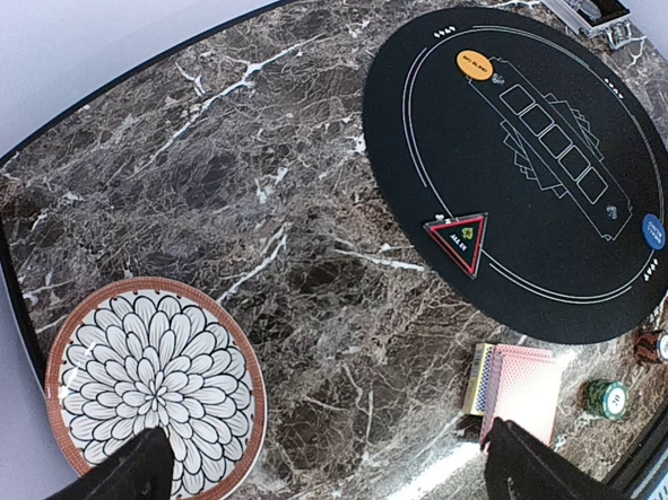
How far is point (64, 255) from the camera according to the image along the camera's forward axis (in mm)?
336

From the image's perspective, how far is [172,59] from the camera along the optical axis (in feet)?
1.35

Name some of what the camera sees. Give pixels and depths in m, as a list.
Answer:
- patterned plate (148, 397): 0.299 m
- card outlines (555, 145): 0.412 m

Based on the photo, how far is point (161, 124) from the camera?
384 millimetres

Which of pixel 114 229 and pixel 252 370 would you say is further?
pixel 114 229

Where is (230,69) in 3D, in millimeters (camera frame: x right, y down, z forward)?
(-121, -212, 410)

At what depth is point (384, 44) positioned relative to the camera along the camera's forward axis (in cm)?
43.5

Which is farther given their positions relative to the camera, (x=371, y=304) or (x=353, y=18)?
(x=353, y=18)

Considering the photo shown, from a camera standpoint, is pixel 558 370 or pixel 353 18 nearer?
pixel 558 370

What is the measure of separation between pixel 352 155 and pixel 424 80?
0.14 metres

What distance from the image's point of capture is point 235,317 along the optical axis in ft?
1.10

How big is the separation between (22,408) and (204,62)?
44.0cm

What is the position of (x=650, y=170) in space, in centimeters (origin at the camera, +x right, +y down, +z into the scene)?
(45.4, -11.1, 41.9)

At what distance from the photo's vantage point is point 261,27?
1.420 feet

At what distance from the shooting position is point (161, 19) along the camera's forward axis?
1.258 feet

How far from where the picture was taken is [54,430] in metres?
0.26

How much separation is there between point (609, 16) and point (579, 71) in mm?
228

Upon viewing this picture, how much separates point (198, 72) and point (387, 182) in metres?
0.26
